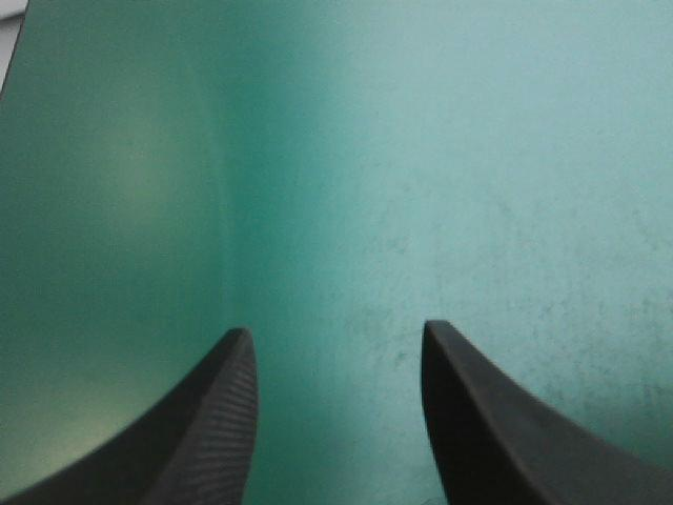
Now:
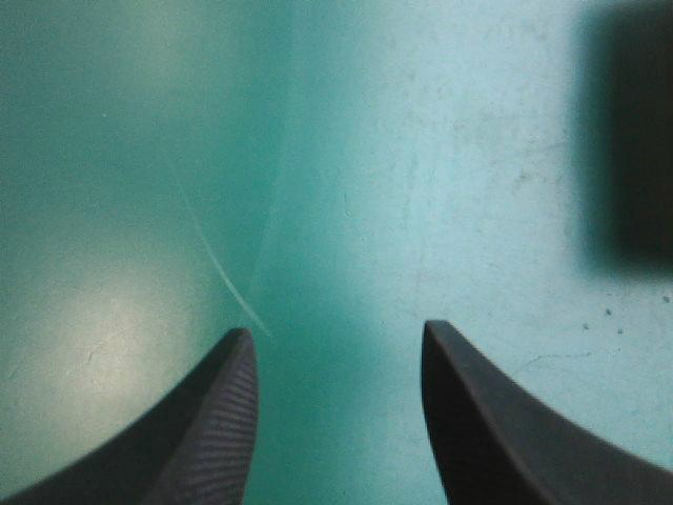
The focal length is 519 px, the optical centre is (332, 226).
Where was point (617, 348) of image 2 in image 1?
hidden
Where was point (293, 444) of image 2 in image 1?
out of view
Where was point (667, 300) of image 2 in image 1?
hidden
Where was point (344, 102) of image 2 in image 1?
[255, 307]
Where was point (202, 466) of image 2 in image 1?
on the gripper
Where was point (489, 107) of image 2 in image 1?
[362, 300]
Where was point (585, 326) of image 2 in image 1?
hidden
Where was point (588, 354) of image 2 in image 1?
hidden
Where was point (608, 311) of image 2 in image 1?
hidden
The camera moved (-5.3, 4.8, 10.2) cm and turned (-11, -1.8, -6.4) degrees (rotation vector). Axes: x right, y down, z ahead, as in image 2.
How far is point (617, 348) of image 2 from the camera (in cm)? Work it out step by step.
In image 1: hidden, so can't triangulate
Estimated depth: about 26.3 cm
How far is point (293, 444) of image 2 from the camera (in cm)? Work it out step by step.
In image 1: out of view, so can't triangulate
Estimated depth: about 25.5 cm
